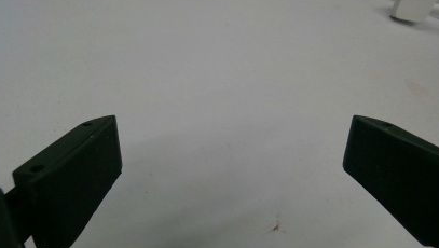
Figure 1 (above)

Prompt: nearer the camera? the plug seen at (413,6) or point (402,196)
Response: point (402,196)

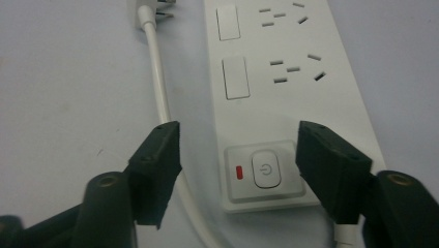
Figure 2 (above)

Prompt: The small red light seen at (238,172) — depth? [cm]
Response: 12

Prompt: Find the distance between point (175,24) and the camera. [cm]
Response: 19

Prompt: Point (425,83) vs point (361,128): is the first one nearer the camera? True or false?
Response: False

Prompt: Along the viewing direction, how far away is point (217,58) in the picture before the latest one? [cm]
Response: 20

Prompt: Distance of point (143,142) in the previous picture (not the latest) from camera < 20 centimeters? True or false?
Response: True

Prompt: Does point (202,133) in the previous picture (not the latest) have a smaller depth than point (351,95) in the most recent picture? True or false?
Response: False

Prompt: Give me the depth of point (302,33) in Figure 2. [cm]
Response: 15

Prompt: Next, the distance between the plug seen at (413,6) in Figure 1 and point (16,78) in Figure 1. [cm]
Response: 41

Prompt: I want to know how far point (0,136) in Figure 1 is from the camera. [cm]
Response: 13

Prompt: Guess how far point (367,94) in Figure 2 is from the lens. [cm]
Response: 15

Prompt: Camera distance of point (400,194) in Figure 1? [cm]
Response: 7

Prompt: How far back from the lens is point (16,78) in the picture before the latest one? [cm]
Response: 16

